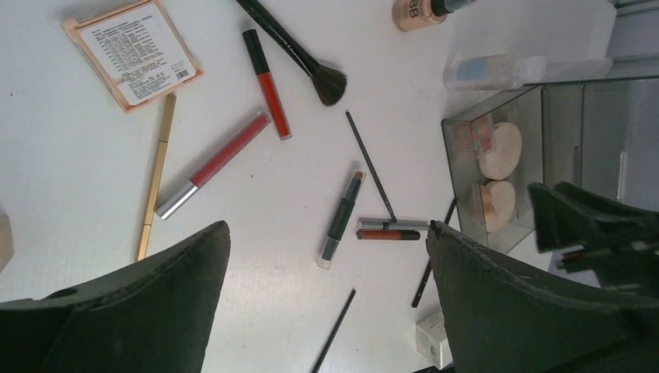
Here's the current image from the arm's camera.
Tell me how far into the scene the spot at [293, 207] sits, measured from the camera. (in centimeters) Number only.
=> 36.6
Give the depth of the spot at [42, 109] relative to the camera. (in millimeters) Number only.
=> 240
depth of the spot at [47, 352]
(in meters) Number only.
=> 0.056
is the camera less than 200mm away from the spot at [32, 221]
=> nope
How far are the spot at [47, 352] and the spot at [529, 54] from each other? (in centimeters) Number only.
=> 65.5
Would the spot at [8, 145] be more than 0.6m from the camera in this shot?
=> nope
